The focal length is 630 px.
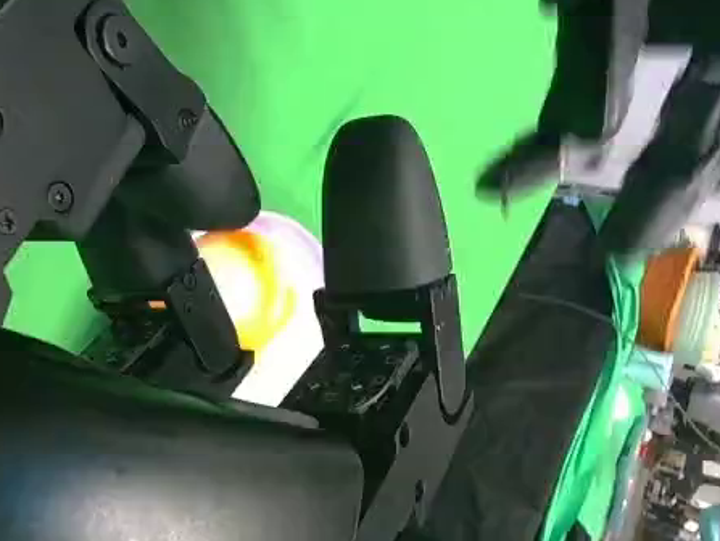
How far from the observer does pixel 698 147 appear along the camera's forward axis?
199 mm

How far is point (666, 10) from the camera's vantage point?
0.674 feet

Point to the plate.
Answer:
[244, 284]

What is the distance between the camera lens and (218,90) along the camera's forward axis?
1.084ft

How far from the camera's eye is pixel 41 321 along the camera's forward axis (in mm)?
285

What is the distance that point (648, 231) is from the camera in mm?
207
